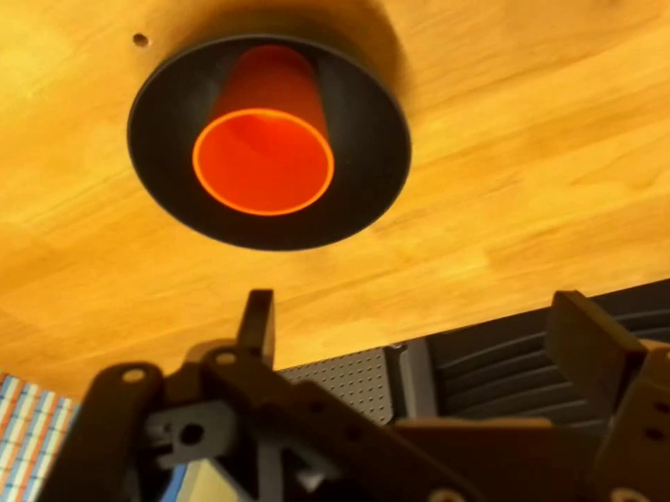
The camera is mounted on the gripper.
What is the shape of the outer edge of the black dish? Round, like a circle.
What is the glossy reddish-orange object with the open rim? It is a cup.
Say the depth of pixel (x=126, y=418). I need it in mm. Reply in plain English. The distance from the camera to pixel (x=126, y=418) comes out to 92 millimetres.
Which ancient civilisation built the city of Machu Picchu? Machu Picchu was built by the Inca civilisation.
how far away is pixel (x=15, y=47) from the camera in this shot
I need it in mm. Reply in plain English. The camera sees pixel (x=15, y=47) at a depth of 326 millimetres.
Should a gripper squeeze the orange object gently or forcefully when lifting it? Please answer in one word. Gently
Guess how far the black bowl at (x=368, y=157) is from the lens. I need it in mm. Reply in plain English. In this image, the depth of the black bowl at (x=368, y=157) is roughly 351 millimetres.
